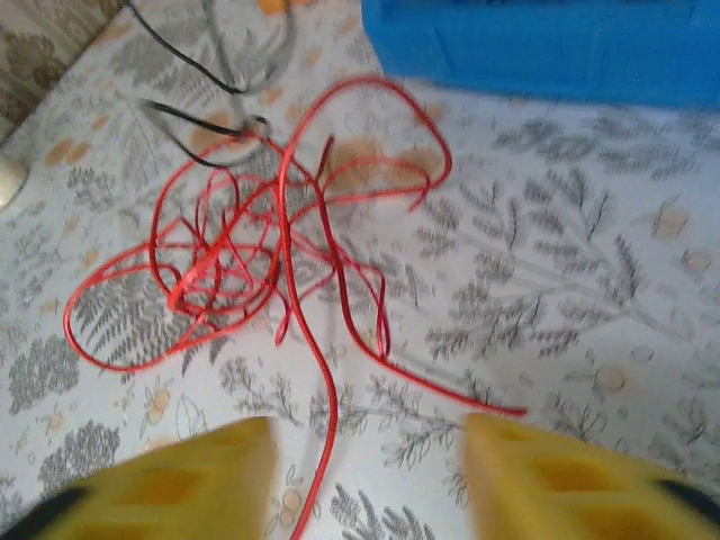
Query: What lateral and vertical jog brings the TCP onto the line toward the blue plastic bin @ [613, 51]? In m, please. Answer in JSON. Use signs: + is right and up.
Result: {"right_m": 0.093, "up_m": 0.077}
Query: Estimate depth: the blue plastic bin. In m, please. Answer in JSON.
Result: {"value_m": 0.162}
